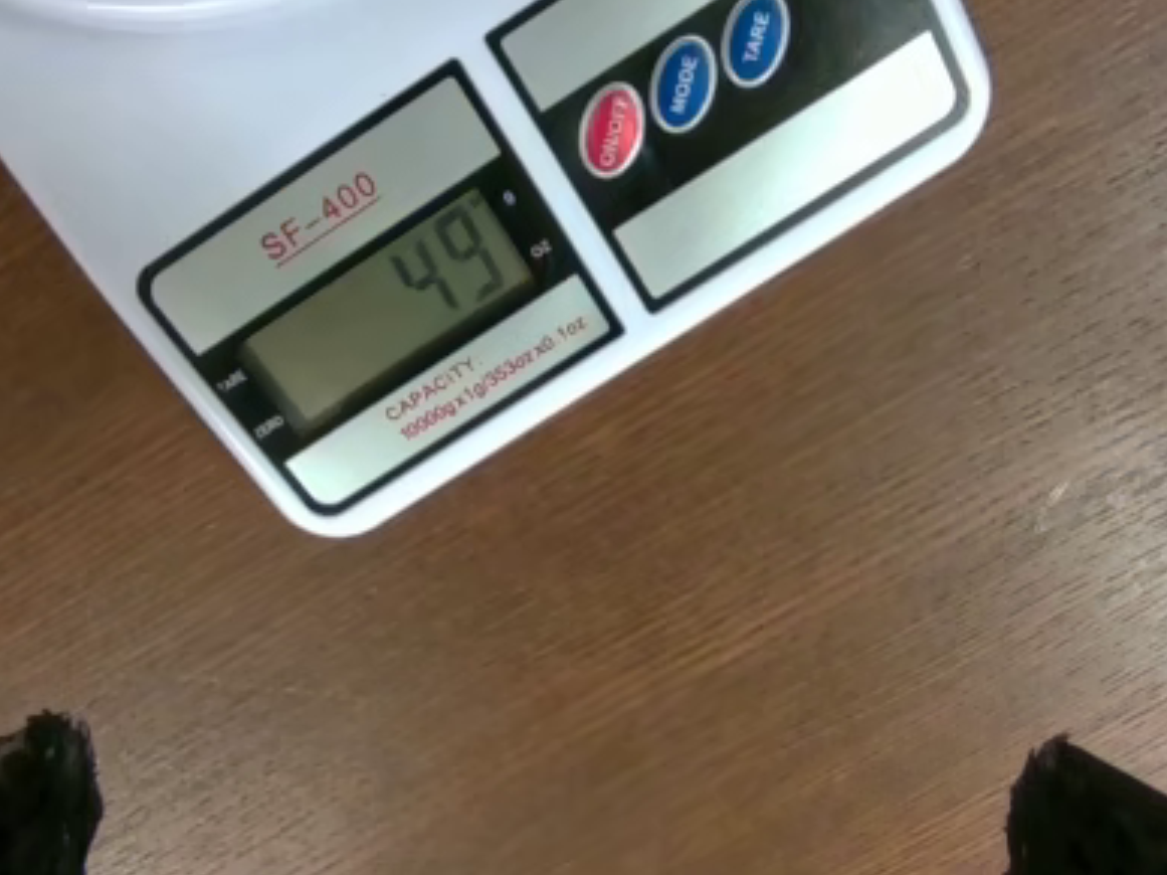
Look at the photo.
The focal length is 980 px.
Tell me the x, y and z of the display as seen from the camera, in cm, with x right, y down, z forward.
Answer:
(-2.3, -3.0, 17.5)
